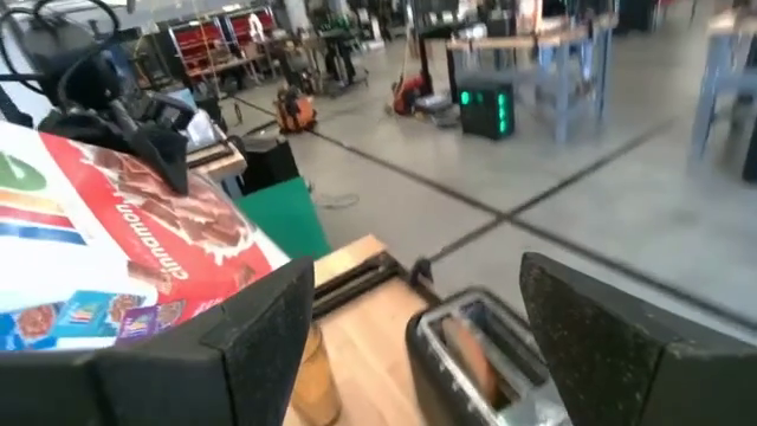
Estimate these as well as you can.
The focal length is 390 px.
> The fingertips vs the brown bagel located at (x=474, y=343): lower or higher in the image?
higher
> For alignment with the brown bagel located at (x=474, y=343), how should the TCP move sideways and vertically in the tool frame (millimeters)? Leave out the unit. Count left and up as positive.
[-101, -235]
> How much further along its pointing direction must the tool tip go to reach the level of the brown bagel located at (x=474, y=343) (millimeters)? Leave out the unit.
260
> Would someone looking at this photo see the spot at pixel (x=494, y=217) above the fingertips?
yes
